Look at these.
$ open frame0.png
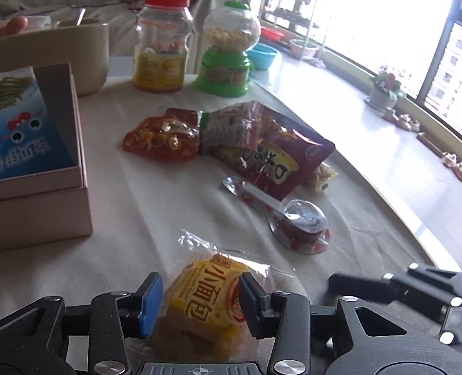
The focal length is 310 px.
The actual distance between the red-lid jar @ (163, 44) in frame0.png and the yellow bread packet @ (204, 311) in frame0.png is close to 382 millimetres.
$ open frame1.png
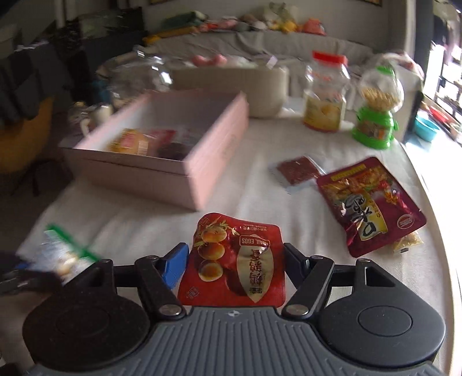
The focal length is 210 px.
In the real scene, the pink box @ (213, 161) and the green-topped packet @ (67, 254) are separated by 187 millimetres, point to point.
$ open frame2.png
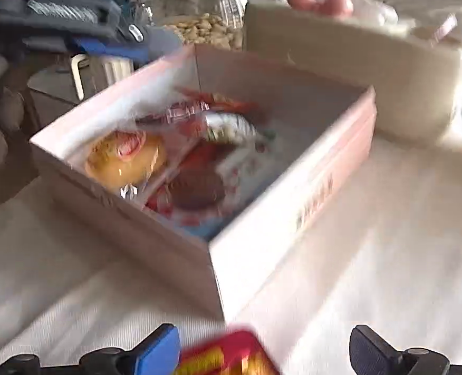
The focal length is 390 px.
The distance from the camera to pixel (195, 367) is 198 millimetres.
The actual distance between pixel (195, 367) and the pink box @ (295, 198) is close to 114 millimetres.
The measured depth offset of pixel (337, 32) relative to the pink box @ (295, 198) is 95 millimetres.
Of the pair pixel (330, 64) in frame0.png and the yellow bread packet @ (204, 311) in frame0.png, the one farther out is pixel (330, 64) in frame0.png.
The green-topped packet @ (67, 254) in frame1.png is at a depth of 135 millimetres.
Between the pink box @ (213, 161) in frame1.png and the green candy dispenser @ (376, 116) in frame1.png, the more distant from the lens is the green candy dispenser.
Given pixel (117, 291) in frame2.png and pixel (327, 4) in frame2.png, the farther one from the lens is pixel (327, 4) in frame2.png.
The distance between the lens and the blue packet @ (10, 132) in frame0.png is 231 millimetres.
